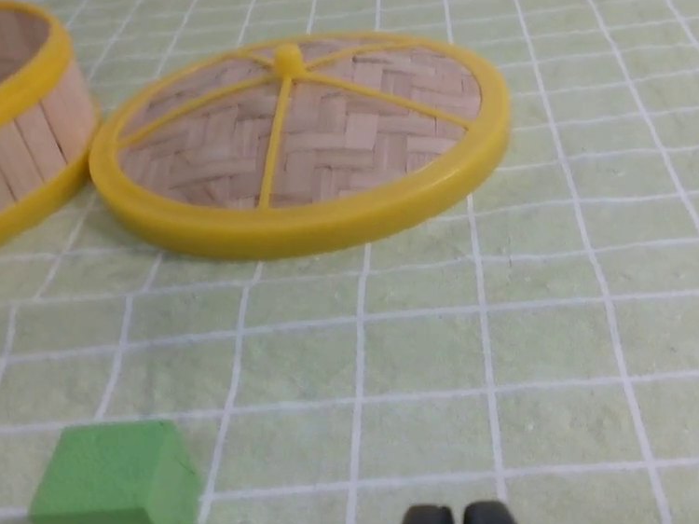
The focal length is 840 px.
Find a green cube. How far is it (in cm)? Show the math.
Position in the image: (114, 509)
Endpoints: (31, 505), (198, 496)
Size in pixels = √((198 − 31)² + (505 − 496)²) = 167 px
Real size ≈ 5.1 cm
Depth = focal length × real size / size in pixels = 840 × 5.1 / 167 = 25.7 cm
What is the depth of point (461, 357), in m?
0.325
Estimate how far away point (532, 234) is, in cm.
38.4
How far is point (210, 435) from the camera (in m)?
0.306
